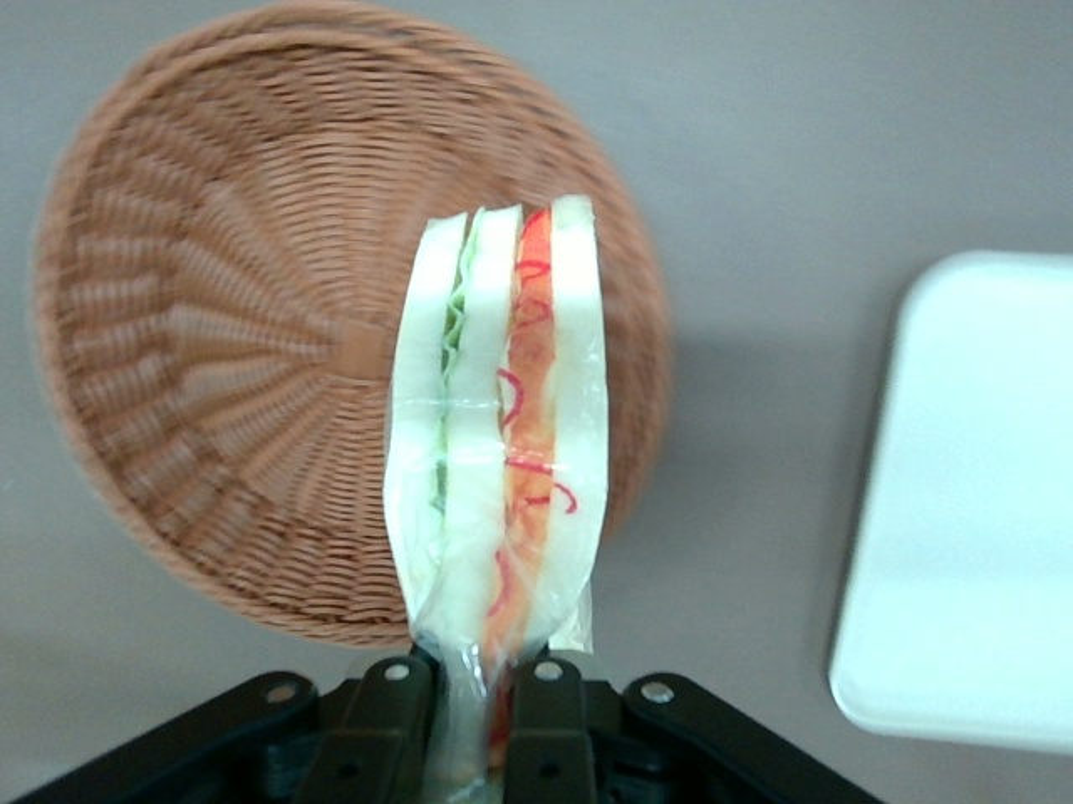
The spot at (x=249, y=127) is 22mm above the work surface.
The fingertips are 193mm off the work surface.
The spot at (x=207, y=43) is 55mm above the work surface.
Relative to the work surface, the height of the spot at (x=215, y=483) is 19mm.
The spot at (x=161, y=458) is 31mm above the work surface.
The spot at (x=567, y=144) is 59mm above the work surface.
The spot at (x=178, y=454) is 25mm above the work surface.
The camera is 336mm above the work surface.
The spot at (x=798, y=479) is 0mm above the work surface.
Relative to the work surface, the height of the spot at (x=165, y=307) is 15mm.
